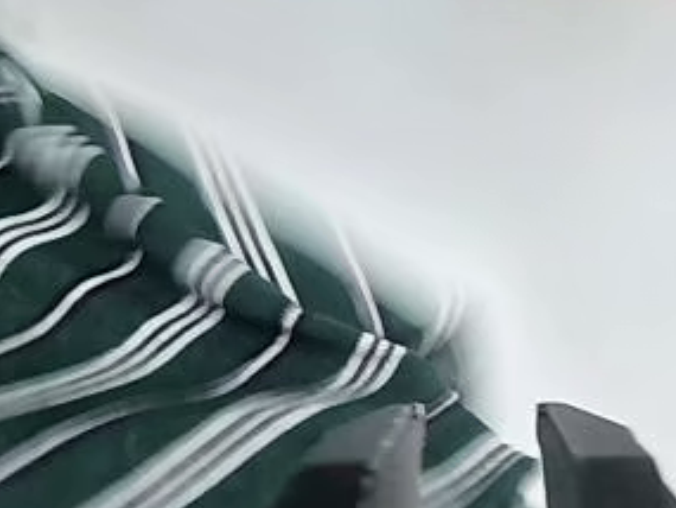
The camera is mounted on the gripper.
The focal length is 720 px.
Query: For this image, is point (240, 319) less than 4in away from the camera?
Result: no
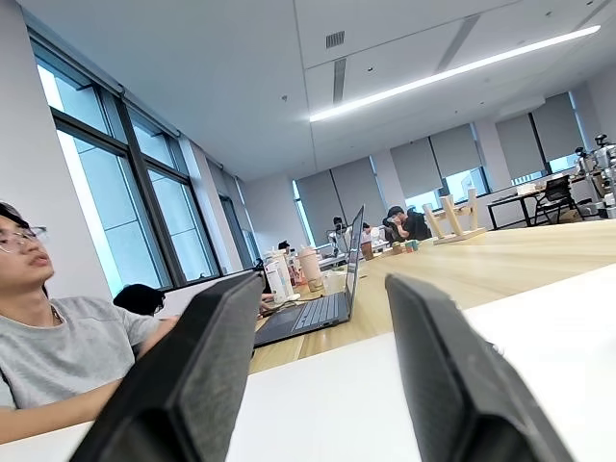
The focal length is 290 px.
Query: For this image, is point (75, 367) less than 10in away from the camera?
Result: no
